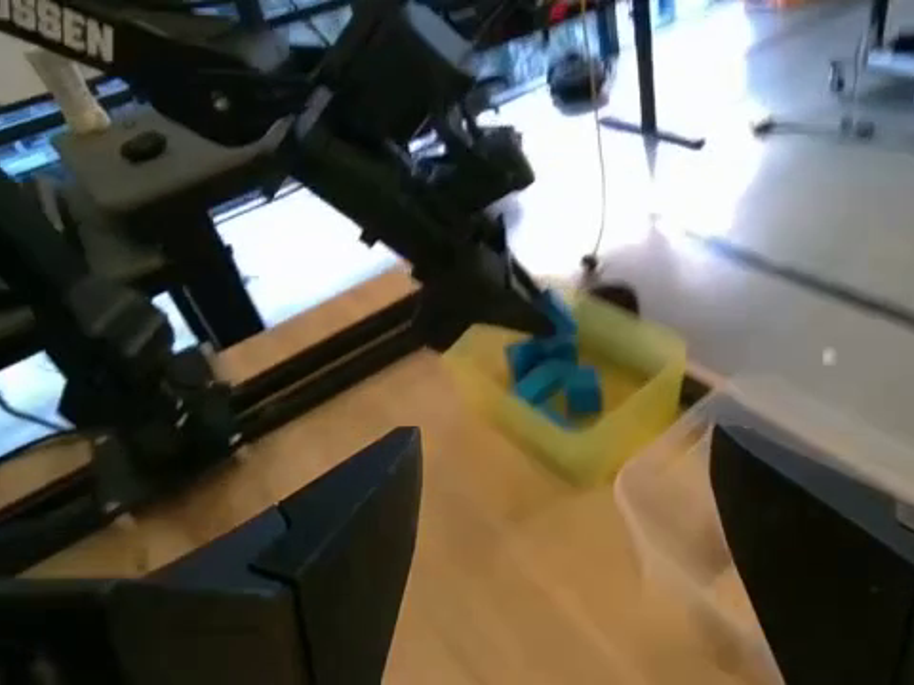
Prompt: Would the yellow bin seen at (631, 349) be cut away before the middle if you cropped the photo bit by bit from its right side?
Response: Yes

Prompt: If the gripper shifted slightly right, as seen from its camera, would its distance to the blue block seen at (585, 400) become smaller or larger?
Response: Smaller

